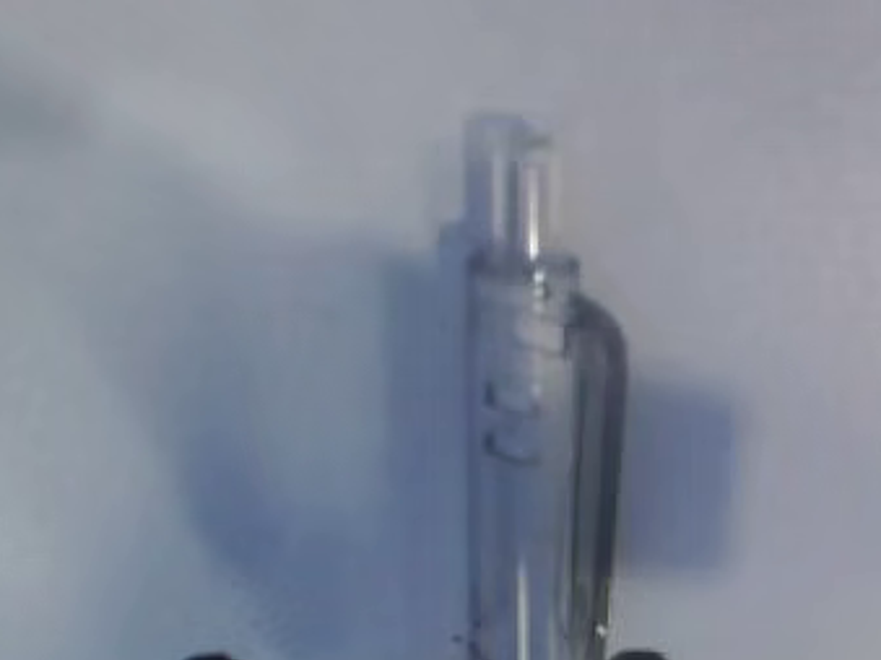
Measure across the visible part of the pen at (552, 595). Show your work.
Real size ≈ 1.4 cm
Edge pixels: (470, 596), (608, 595)
Size in the image = √((608 - 470)² + (596 - 595)²) = 138 px
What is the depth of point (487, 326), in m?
0.118
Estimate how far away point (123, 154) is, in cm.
11.9
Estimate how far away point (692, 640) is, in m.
0.137
